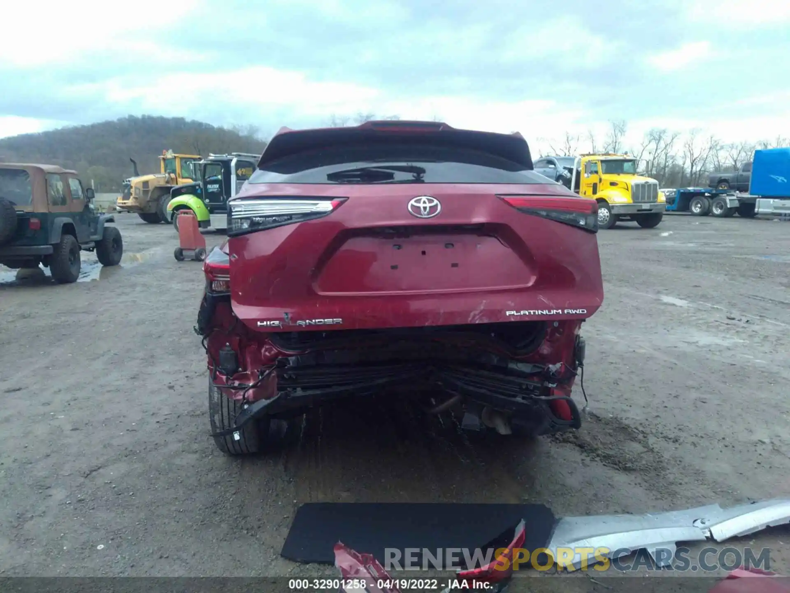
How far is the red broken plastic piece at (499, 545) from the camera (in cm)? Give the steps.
Edges: (523, 519), (466, 580)
Physical size: about 33.5 cm
Apparent size = sqrt((523 - 466)^2 + (580 - 519)^2) = 83 px
Focal length: about 630 px
Depth = focal length * physical size / apparent size = 630 * 33.5 / 83 = 254.3 cm
